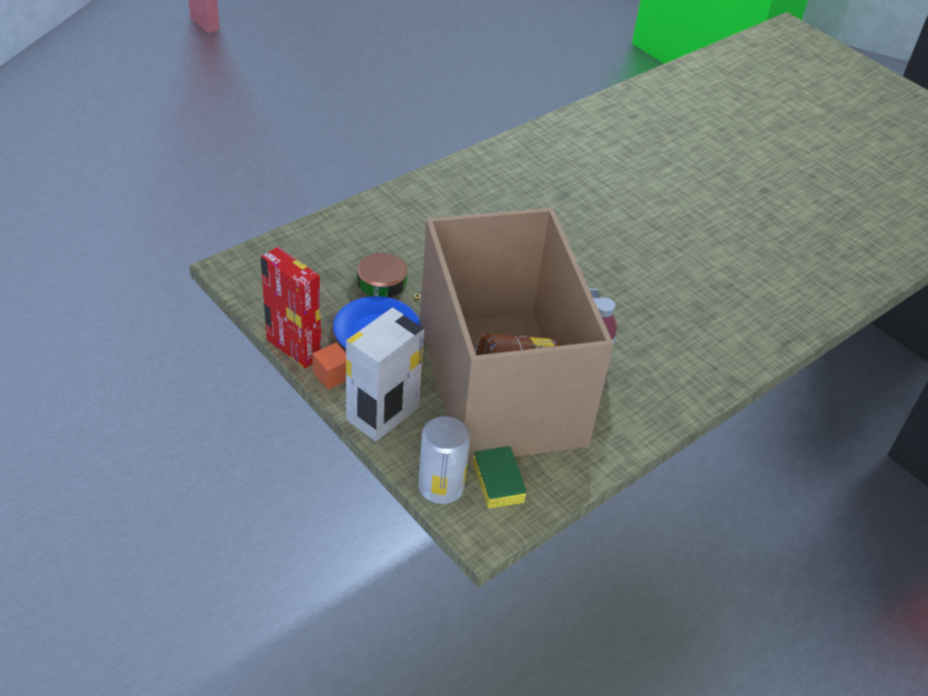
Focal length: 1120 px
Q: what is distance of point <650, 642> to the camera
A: 252cm.
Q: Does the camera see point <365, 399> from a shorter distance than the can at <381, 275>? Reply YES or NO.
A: YES.
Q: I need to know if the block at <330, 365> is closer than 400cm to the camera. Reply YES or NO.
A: YES.
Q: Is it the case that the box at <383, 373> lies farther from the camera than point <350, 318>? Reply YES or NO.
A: NO.
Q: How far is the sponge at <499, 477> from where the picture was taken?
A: 159cm.
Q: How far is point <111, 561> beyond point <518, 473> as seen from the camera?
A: 96cm.
